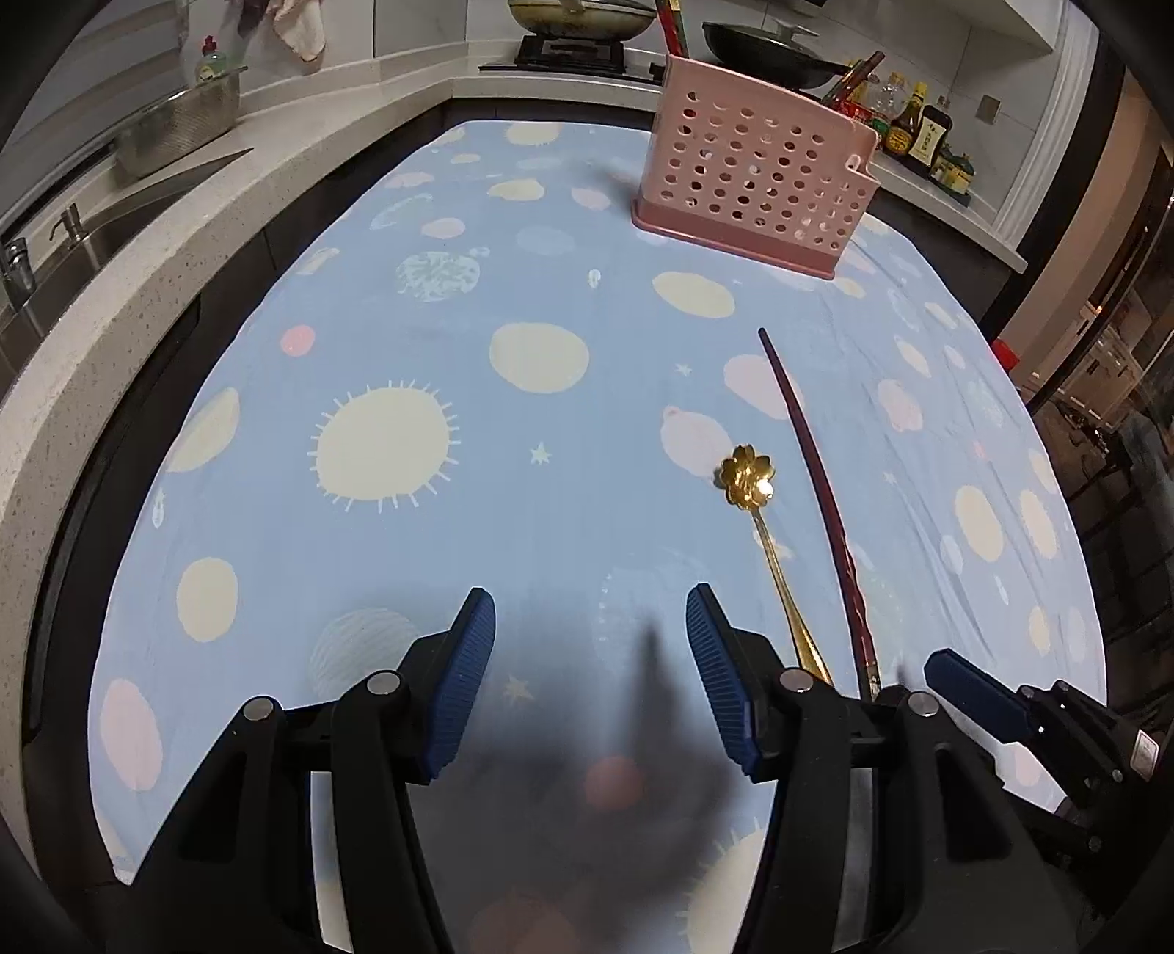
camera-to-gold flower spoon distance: 182 millimetres
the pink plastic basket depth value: 256 millimetres
